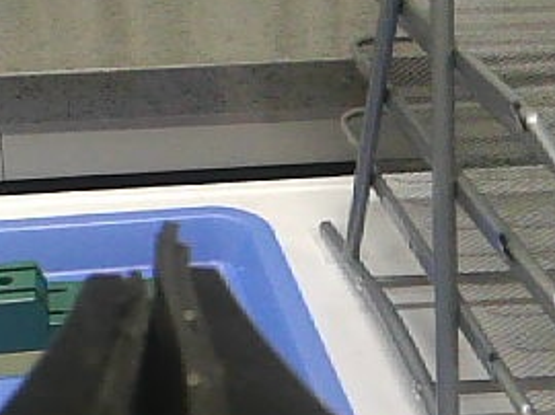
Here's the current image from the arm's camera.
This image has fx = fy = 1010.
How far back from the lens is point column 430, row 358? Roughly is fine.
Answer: approx. 22 inches
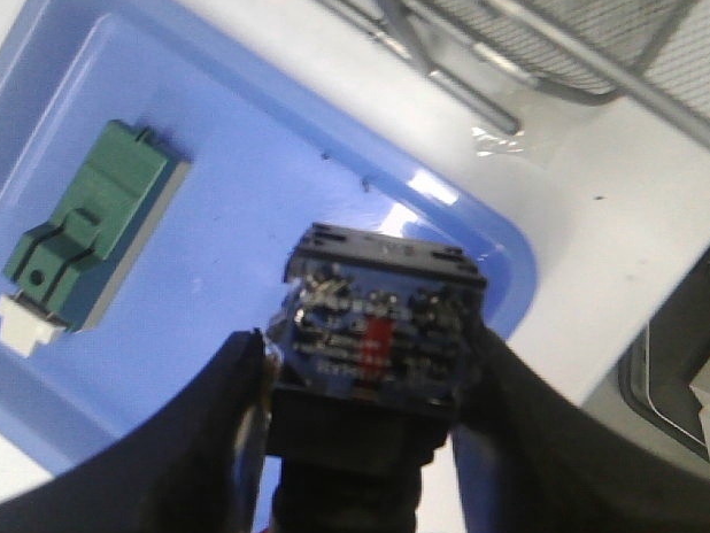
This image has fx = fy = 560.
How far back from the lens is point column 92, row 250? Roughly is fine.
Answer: approx. 13 inches
